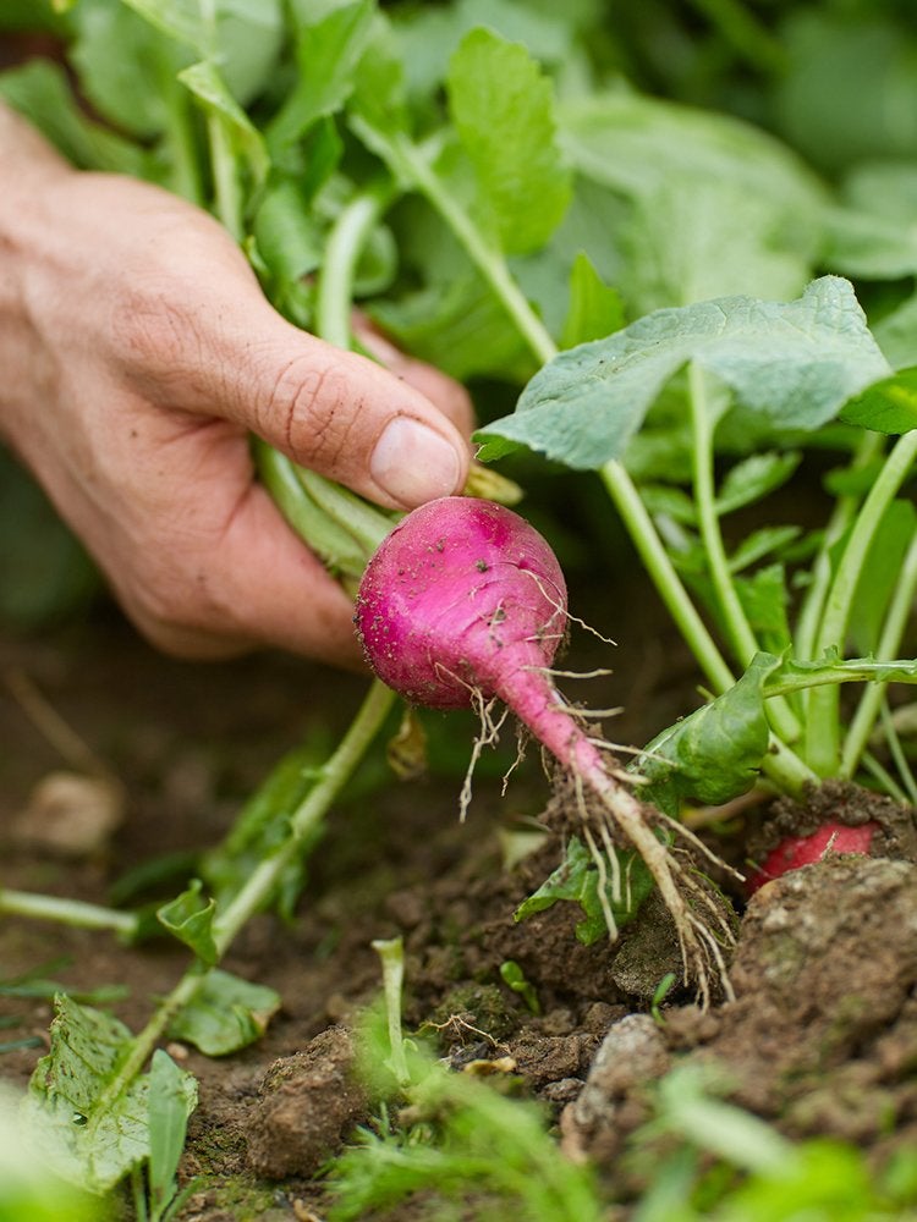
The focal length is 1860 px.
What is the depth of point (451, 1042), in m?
0.348
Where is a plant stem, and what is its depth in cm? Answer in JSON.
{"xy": [609, 471], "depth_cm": 40.2}
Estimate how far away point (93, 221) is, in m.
0.430
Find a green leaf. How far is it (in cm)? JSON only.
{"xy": [715, 339], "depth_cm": 32.7}
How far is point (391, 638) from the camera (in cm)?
35.8
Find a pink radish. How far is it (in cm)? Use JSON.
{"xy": [505, 650], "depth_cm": 35.0}
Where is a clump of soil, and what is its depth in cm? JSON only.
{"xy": [306, 1107], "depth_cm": 32.7}
